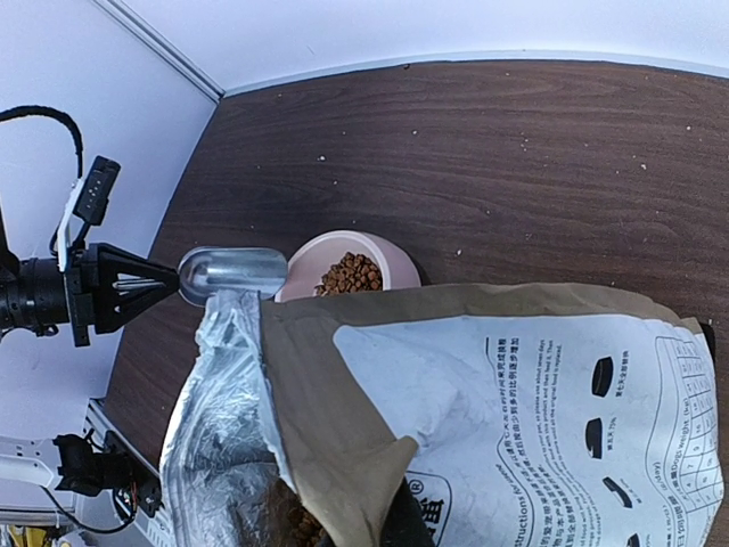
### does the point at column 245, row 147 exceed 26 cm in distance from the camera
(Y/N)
Y

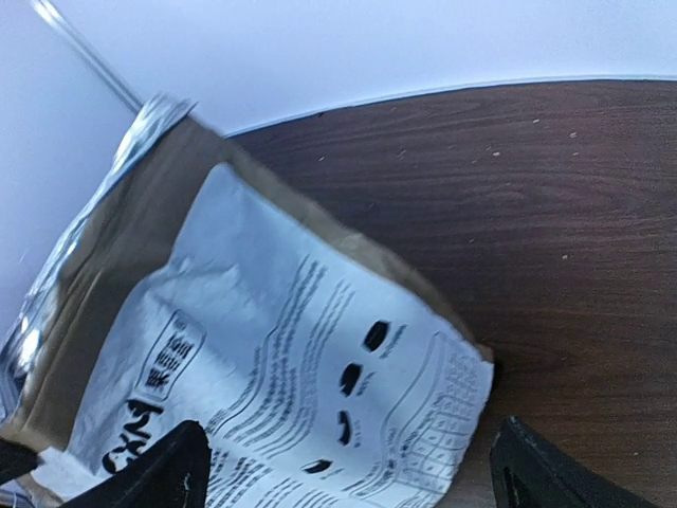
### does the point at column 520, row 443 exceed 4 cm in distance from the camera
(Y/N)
Y

